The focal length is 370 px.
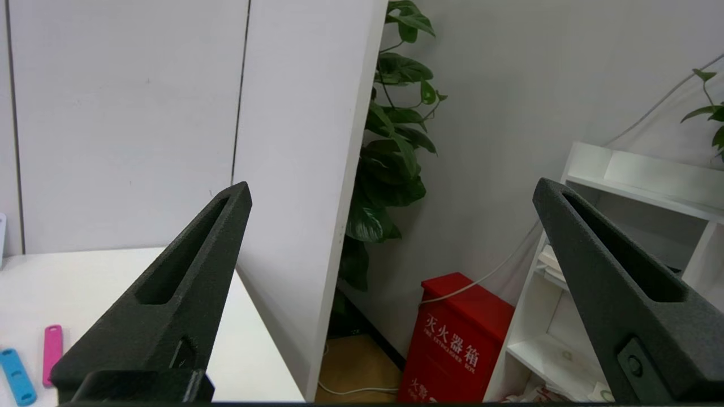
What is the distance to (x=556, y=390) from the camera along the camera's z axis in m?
0.880

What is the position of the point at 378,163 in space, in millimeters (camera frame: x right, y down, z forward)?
(39, -129, 1058)

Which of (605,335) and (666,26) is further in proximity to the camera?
(666,26)

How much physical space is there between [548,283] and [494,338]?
215mm

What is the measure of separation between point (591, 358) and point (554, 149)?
1.916 ft

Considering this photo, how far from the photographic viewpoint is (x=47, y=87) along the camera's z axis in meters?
0.677

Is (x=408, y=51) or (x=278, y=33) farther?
(x=408, y=51)

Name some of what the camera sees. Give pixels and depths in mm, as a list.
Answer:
- red box [463,339]: 1128 mm
- shelf [622,187]: 843 mm
- plant [390,169]: 1046 mm

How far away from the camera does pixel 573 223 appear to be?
0.102 meters

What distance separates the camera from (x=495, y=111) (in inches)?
47.81

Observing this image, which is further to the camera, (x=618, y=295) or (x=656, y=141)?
(x=656, y=141)

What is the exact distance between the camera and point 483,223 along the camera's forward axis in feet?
4.144

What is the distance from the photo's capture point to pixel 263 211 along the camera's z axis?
835mm

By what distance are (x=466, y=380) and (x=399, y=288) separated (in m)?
0.556

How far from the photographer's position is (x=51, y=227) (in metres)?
0.759

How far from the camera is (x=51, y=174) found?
0.728m

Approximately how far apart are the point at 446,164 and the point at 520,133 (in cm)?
30.4

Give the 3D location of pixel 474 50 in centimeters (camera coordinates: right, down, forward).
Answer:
(37.9, -54.9, 127.2)
